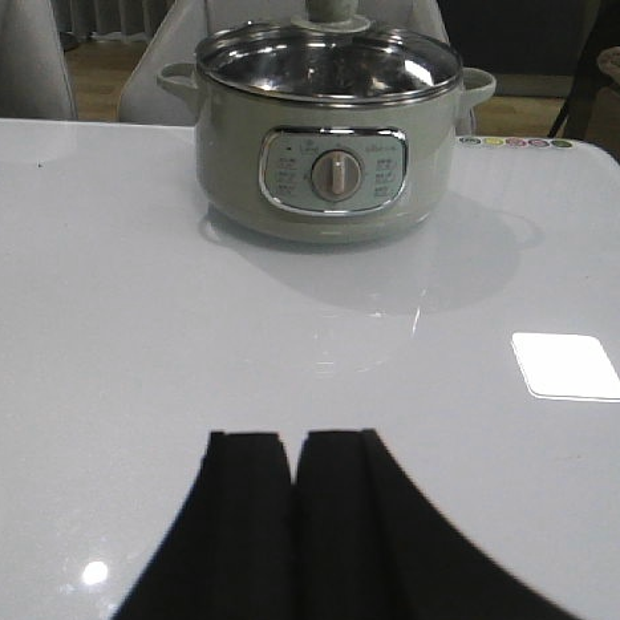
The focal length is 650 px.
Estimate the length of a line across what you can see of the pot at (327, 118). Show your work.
Real size: about 27.5 cm
Edges: (158, 77), (449, 165)
Size in pixels = sqrt((449 - 158)^2 + (165 - 77)^2) = 304 px
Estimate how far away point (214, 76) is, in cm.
54.8
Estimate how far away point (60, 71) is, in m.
0.861
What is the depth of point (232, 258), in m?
0.586
